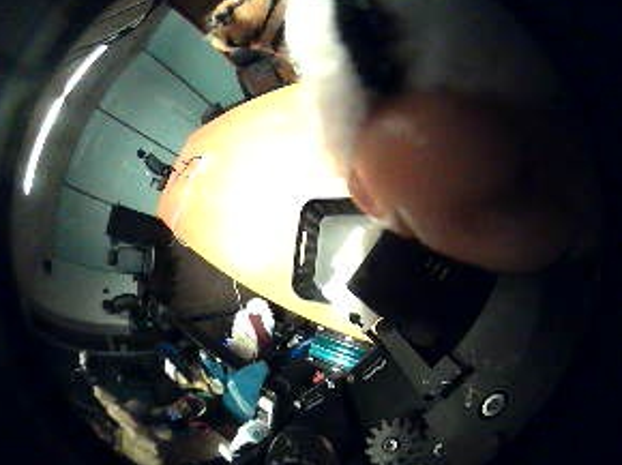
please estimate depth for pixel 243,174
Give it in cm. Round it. 86 cm.
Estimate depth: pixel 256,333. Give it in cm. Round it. 105 cm.
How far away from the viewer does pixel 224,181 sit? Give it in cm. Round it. 93 cm.
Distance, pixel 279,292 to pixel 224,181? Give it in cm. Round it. 79 cm.
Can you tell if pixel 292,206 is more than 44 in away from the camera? No.
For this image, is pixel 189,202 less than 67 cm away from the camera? No.
